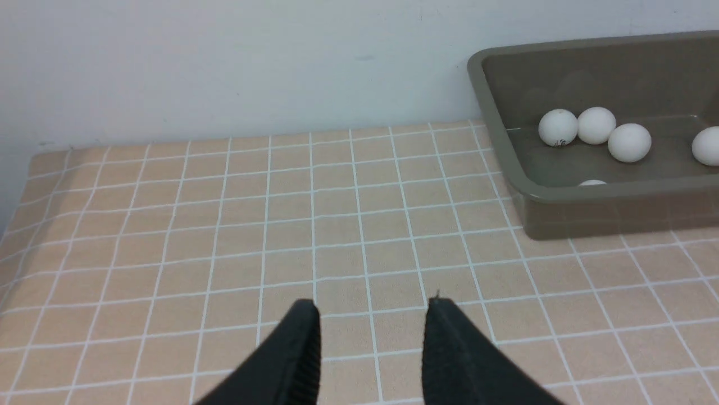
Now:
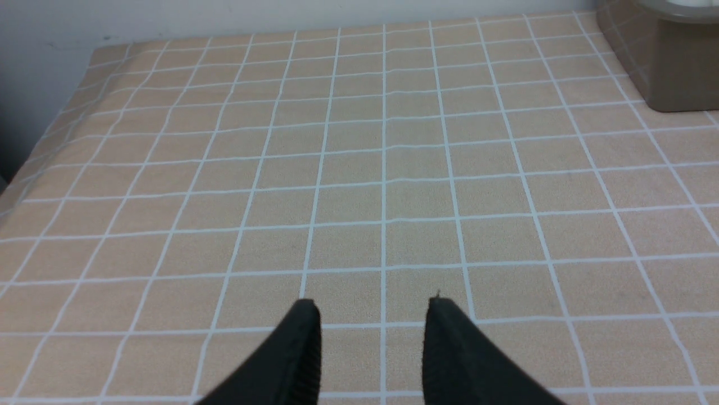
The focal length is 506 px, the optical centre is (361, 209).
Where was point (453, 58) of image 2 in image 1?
[371, 175]
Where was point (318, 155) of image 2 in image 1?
[257, 290]
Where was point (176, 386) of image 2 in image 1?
out of view
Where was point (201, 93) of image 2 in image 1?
[145, 217]
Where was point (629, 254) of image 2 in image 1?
hidden
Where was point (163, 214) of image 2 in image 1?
[123, 361]
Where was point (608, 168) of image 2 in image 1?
[492, 300]
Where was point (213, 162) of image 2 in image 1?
[164, 300]
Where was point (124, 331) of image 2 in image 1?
out of view
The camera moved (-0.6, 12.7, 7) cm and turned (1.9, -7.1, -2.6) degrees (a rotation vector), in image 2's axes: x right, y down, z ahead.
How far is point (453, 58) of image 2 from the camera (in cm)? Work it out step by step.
Same point in image 1: (371, 175)
Lens distortion: small
With the camera's turn undone = (371, 175) rotated by (-1.9, 7.1, 2.6) degrees = (435, 193)
Parallax in y = 193 - 58 = 135 px
Pixels from centre = 193 - 209 = -16 px
Depth = (focal length × move down - pixels from centre × move ahead) / parallax = (506 × 12.7 - (-16) × 7) / 135 = (6426.2 - (-112)) / 135 = 6538.2 / 135 = 48.4 cm
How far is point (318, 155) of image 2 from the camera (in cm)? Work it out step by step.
Same point in image 1: (257, 290)
Lens distortion: small
With the camera's turn undone = (257, 290) rotated by (-1.9, 7.1, 2.6) degrees = (317, 302)
Parallax in y = 302 - 155 = 147 px
Pixels from centre = 302 - 209 = 93 px
Depth = (focal length × move down - pixels from centre × move ahead) / parallax = (506 × 12.7 - 93 × 7) / 147 = (6426.2 - 651) / 147 = 5775.2 / 147 = 39.3 cm
